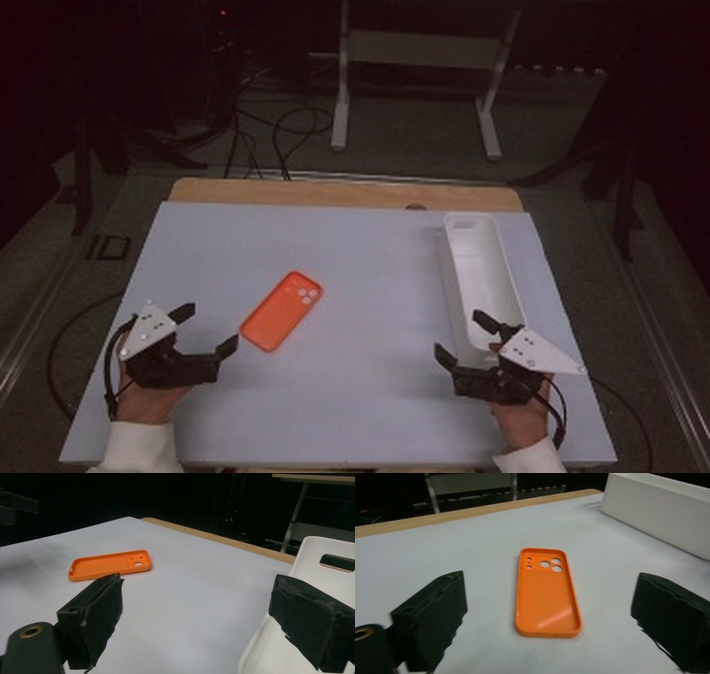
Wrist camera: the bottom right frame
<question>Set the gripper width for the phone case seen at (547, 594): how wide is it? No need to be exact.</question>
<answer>3 inches</answer>
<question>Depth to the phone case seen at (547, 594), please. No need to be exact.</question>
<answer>10 inches</answer>
